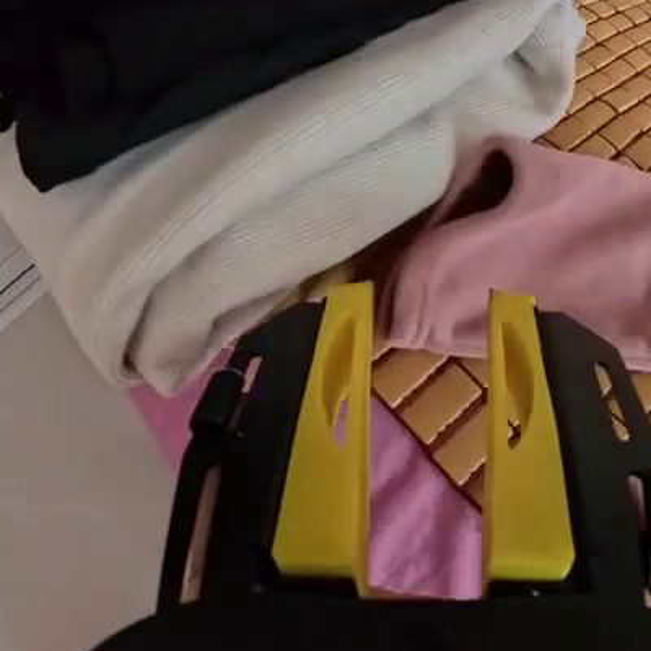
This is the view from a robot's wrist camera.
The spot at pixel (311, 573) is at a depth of 6.5 centimeters.
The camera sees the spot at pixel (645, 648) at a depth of 3.9 centimeters.
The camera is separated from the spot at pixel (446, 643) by 4.7 centimeters.
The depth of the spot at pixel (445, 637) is 4.8 centimeters.
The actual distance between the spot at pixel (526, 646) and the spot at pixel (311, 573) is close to 3.3 centimeters.
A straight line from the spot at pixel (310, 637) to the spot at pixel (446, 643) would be 1.7 centimeters long.
